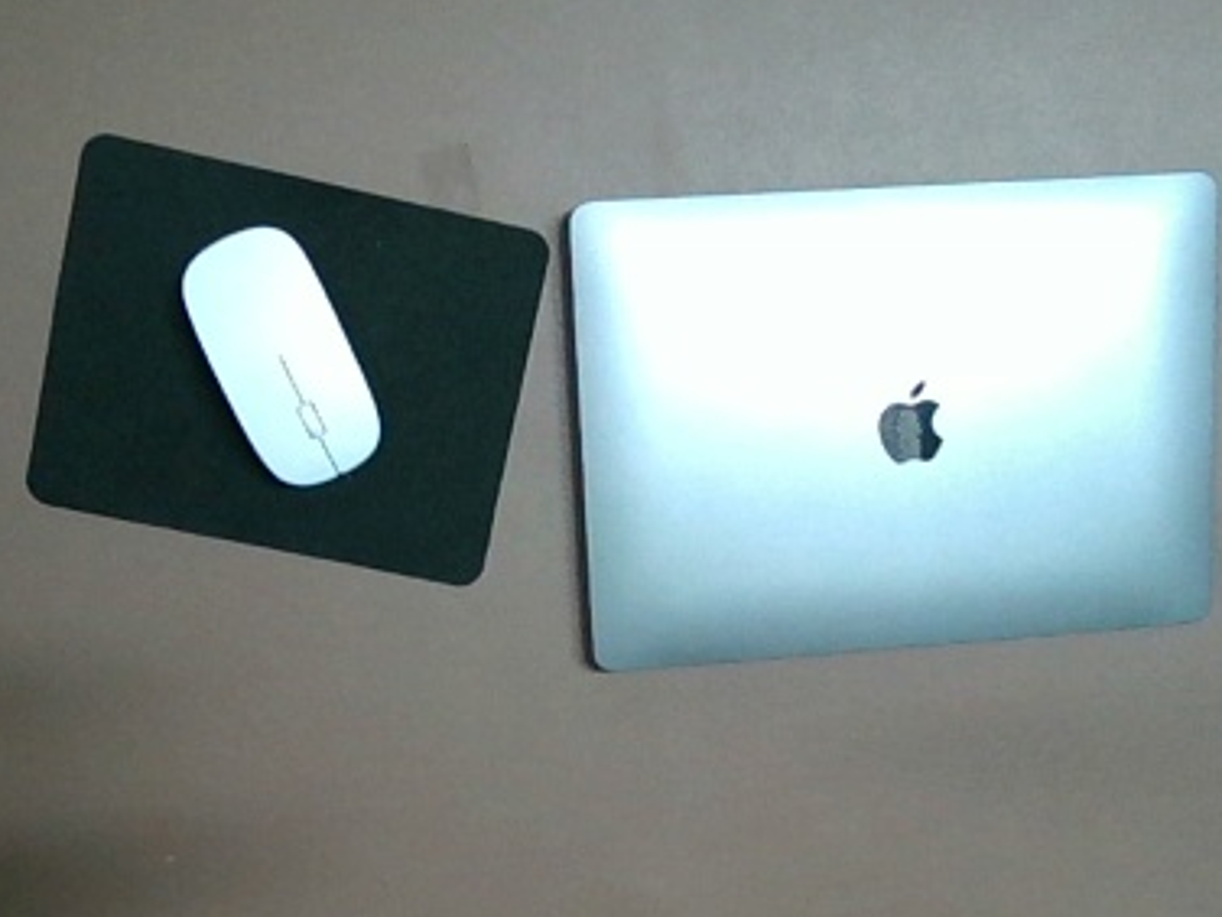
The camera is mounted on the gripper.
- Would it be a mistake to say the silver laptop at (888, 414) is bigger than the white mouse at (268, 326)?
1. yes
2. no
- 2
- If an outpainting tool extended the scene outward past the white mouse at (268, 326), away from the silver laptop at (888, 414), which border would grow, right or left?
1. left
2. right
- 1
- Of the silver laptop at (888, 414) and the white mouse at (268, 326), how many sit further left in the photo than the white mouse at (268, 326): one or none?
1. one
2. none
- 2
